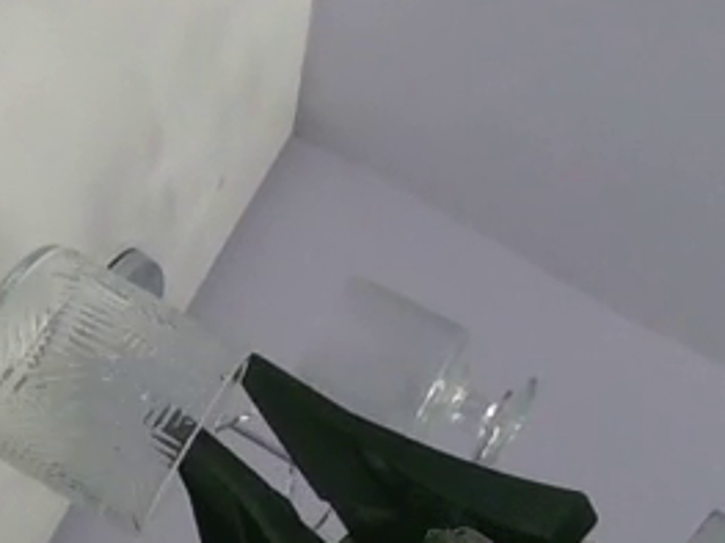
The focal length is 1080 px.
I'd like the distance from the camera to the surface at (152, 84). Maybe 20.2 inches.
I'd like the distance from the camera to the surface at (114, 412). Maybe 11.6 inches.
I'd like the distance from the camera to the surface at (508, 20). Maybe 28.6 inches.
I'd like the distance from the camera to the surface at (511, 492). Maybe 12.8 inches.
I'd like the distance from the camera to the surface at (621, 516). Maybe 39.3 inches.
